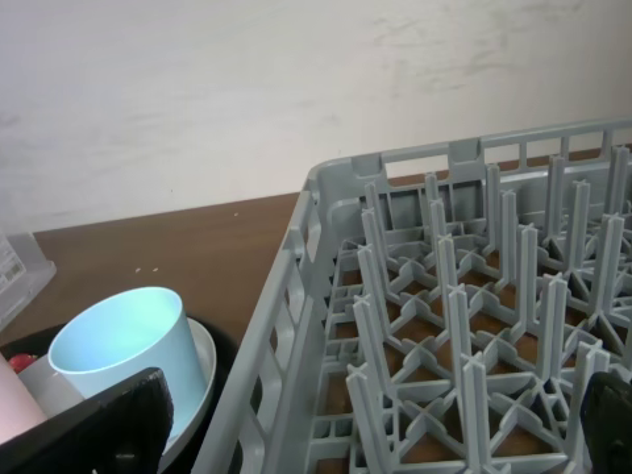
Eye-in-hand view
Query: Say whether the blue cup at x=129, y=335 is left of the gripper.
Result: Yes.
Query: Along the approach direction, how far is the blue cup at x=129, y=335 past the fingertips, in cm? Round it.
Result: 16 cm.
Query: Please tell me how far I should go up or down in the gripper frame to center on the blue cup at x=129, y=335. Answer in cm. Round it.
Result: Down by 11 cm.
